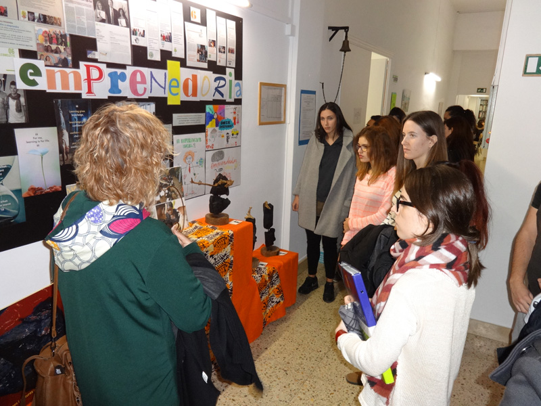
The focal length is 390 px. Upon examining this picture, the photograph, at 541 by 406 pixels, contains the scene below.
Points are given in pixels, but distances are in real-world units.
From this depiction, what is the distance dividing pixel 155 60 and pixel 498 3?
8564 mm

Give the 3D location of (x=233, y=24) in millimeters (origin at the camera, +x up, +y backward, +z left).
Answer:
(1204, -2617, 249)

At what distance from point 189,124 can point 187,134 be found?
2.5 inches

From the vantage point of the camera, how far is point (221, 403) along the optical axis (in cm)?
214

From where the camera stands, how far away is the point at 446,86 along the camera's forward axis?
10.1 m

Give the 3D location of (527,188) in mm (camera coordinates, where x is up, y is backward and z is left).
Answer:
(97, -2576, -1712)

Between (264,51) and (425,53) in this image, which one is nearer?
(264,51)

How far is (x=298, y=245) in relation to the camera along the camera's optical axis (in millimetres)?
3947

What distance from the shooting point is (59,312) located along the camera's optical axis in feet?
5.53

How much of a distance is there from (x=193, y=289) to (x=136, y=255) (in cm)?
18

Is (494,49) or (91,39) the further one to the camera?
(494,49)

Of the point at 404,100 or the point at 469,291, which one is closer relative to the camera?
the point at 469,291

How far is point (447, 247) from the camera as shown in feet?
3.69

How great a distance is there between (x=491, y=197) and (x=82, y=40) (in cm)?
265

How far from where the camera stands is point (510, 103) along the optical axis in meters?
2.56

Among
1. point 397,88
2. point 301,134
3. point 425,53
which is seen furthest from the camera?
point 425,53

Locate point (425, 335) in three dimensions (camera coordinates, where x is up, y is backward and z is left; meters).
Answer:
(-0.37, -1.10, -0.44)

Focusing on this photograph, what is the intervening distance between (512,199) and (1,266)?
9.65 ft

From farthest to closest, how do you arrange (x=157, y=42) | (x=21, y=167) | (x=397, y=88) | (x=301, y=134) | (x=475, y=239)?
(x=397, y=88) → (x=301, y=134) → (x=157, y=42) → (x=21, y=167) → (x=475, y=239)

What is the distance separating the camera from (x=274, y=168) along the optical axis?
340 centimetres

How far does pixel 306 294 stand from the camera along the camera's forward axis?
3.44 metres

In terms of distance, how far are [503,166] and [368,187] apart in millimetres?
920

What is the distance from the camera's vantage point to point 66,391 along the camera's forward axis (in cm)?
131
